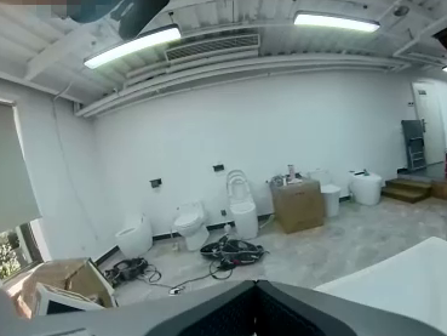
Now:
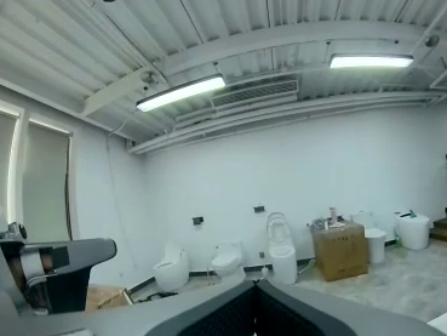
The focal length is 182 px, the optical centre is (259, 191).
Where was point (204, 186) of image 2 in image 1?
[159, 146]
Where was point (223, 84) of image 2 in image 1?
[179, 35]
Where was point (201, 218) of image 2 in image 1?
[159, 180]
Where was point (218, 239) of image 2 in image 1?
[178, 200]
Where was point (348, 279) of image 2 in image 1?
[305, 231]
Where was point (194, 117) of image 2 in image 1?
[146, 72]
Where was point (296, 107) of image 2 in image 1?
[256, 62]
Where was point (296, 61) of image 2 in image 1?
[258, 14]
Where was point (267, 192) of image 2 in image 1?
[225, 149]
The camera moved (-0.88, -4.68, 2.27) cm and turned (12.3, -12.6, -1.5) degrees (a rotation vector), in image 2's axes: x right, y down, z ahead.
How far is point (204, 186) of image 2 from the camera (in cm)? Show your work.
Match in image 1: (159, 146)
Lens distortion: too large to triangulate
Depth by eye ~ 315.0 cm
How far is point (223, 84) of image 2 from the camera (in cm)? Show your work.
Match in image 1: (179, 35)
Lens distortion: too large to triangulate
Depth by eye ~ 189.5 cm
